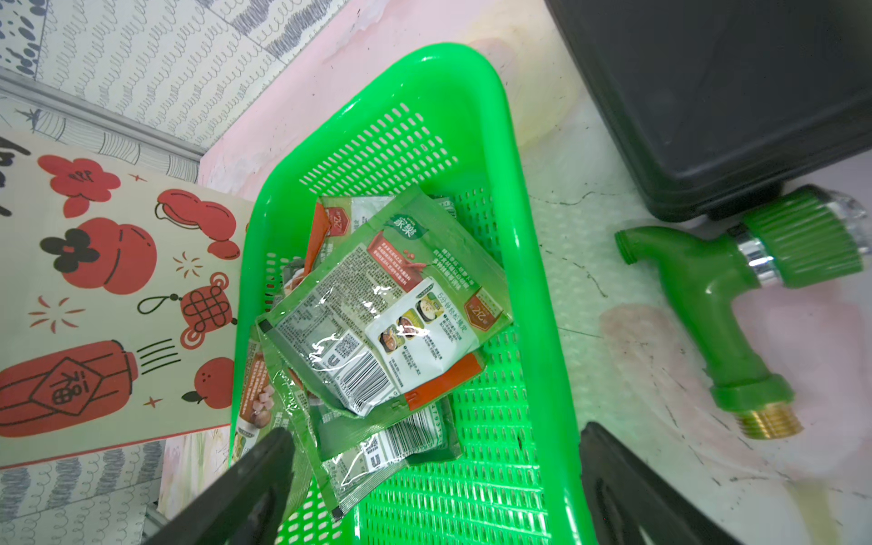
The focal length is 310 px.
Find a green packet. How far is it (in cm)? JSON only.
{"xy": [377, 328], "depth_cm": 22.3}
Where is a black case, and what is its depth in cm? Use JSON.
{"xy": [731, 89], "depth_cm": 12.3}
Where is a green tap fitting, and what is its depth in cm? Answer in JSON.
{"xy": [755, 256], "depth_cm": 13.6}
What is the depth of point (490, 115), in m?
0.150
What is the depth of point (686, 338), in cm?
16.9
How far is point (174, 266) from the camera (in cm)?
24.9
